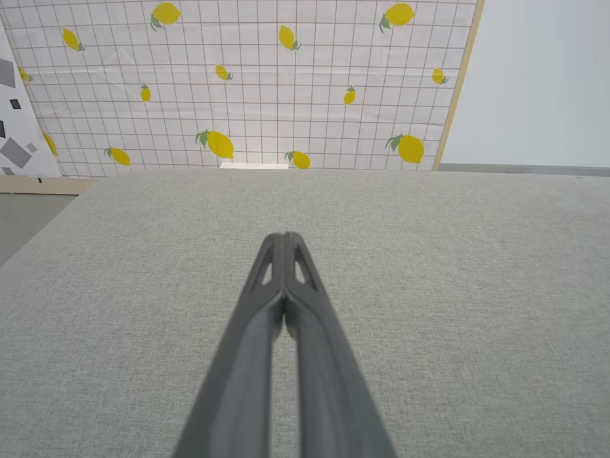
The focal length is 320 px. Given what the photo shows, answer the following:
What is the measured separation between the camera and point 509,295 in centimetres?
29.8

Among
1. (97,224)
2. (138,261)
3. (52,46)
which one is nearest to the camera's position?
(138,261)

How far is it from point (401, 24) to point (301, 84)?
0.285 metres

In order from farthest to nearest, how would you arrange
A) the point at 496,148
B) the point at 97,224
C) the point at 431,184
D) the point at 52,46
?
1. the point at 496,148
2. the point at 52,46
3. the point at 431,184
4. the point at 97,224

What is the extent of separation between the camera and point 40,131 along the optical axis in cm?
92.1

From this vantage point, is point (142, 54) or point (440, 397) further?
point (142, 54)

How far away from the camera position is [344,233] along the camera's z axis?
35.6 centimetres

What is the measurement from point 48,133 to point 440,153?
4.076 feet

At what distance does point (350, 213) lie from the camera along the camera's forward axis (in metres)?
0.388

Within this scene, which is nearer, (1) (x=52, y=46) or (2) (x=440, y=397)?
(2) (x=440, y=397)

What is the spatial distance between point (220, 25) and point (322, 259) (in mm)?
759

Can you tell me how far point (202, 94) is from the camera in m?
0.884

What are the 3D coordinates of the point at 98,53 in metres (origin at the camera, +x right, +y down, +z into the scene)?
(-0.566, -0.484, 0.801)

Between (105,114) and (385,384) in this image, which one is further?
(105,114)

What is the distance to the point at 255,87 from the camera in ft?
2.883

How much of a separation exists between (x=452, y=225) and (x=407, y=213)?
0.050 meters

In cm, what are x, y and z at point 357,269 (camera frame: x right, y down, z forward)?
(4.9, 3.8, 31.2)

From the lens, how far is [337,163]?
1.026 m

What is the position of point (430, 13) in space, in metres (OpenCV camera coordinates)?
(0.311, -0.535, 0.800)

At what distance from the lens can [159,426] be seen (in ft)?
0.653

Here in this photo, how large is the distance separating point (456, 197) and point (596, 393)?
0.834 feet

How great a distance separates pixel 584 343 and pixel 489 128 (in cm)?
107.7

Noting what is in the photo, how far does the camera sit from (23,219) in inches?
38.43
